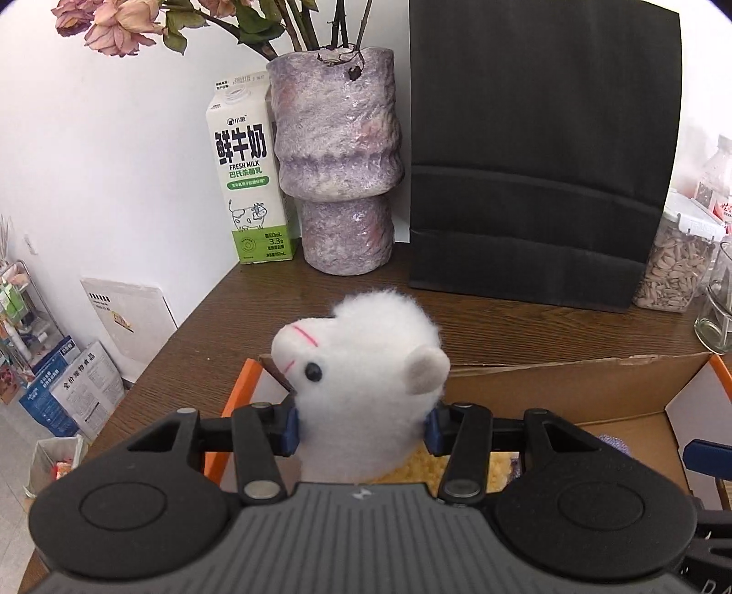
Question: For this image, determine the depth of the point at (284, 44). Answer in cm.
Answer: It's about 25.7 cm away.

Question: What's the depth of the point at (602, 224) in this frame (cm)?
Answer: 25.7 cm, roughly.

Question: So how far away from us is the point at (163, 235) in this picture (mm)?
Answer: 576 mm or so.

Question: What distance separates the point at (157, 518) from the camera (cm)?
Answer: Maybe 4.3 cm.

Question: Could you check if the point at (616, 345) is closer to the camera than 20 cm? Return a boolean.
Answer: false

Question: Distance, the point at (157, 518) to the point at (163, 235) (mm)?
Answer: About 663 mm.

